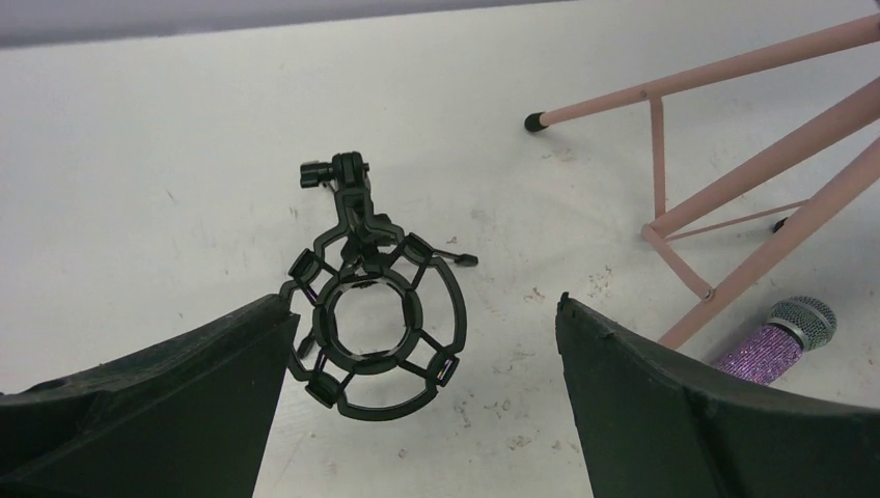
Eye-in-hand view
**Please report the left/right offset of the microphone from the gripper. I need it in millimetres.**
It comes to 335 mm to the right.

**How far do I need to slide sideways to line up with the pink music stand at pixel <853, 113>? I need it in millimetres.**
From here, 231 mm to the right.

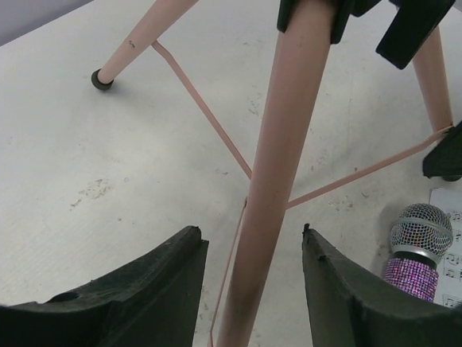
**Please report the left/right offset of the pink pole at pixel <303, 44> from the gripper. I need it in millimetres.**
It comes to 16 mm to the right.

